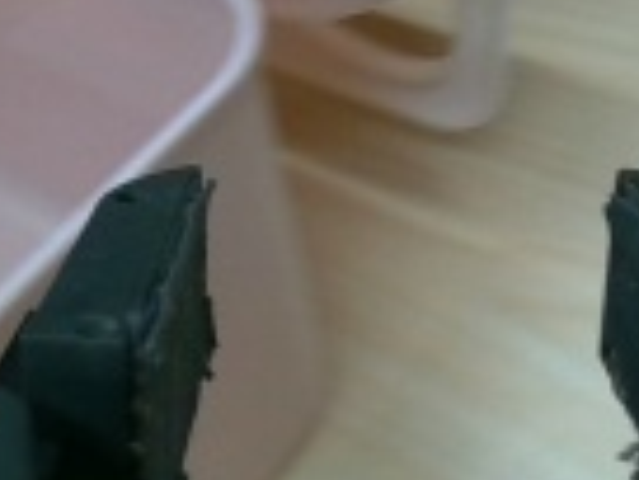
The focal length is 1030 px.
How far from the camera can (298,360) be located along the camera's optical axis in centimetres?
24.5

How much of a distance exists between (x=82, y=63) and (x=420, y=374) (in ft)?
0.395

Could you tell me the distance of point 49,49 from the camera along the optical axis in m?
0.249

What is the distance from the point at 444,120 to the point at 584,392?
0.317ft

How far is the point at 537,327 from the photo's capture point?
0.283 metres

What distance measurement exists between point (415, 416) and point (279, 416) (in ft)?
0.136

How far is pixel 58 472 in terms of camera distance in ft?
0.244

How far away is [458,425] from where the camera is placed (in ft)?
0.877

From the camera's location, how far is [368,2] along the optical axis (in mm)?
207

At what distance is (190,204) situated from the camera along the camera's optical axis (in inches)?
3.64

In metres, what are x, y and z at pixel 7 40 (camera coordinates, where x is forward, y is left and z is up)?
(0.261, 0.081, 0.052)

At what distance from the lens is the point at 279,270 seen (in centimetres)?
21.7

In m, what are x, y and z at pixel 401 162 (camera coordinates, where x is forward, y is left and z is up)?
(0.328, -0.026, 0.025)

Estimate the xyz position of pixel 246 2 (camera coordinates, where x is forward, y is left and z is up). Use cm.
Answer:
(18.4, 1.3, 4.3)

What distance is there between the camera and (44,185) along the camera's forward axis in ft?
1.044
